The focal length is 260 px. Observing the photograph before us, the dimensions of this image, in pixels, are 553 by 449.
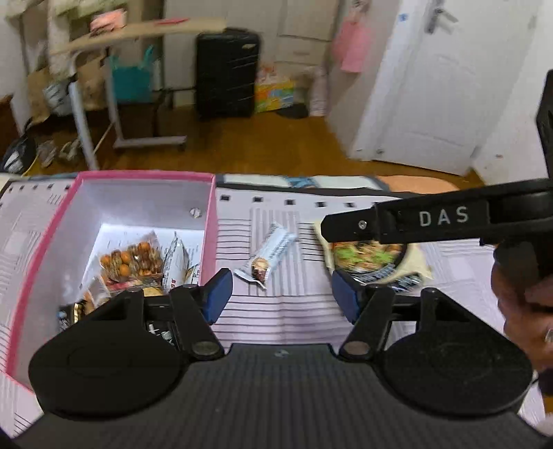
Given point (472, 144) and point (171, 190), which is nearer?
point (171, 190)

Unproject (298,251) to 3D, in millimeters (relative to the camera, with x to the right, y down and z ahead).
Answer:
(28, 55, 368)

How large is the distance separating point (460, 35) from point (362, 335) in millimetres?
1449

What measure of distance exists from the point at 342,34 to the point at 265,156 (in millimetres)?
834

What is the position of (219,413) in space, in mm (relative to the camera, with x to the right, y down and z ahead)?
(-12, 40, 39)

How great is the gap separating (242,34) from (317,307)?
133.1cm

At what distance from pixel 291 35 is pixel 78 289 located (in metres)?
1.644

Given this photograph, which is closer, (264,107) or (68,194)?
(68,194)

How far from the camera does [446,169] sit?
1.468 meters

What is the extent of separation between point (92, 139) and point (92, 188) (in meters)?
1.158

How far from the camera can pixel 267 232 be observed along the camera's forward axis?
387 mm

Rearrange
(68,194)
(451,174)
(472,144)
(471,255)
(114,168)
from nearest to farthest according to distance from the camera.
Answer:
(68,194)
(471,255)
(114,168)
(472,144)
(451,174)

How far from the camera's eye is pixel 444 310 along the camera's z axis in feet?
0.237

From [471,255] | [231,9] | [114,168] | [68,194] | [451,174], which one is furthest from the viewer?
[451,174]

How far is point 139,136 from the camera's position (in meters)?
1.182

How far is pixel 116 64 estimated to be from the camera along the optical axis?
1.110m

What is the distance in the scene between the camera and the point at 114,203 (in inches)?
12.62

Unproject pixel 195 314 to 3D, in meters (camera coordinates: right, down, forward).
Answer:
(-0.028, 0.034, 0.077)

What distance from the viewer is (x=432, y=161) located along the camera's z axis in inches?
55.52

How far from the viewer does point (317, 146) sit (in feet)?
4.596

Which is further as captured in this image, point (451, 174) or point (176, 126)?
point (451, 174)

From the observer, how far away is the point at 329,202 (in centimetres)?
45.4

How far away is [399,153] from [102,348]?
1.546 meters
